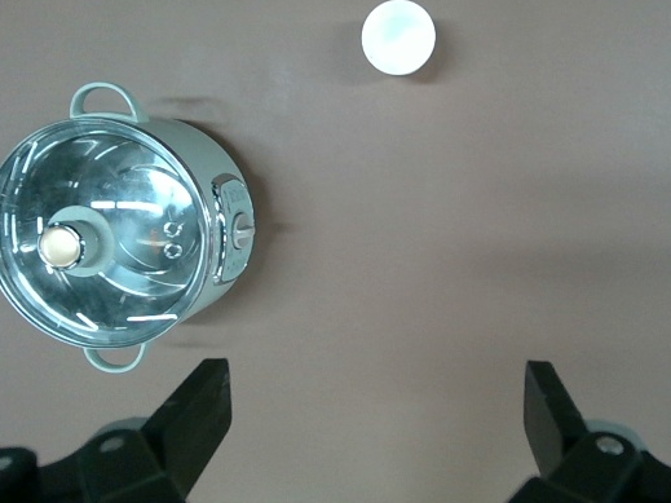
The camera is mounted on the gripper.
1. What is the distance between the camera and the cup at pixel [398, 36]? Give it in cm. Round it.
54 centimeters.
2. How much is the width of the cup at pixel [398, 36]? Give it in cm. Round it.
8 centimeters.
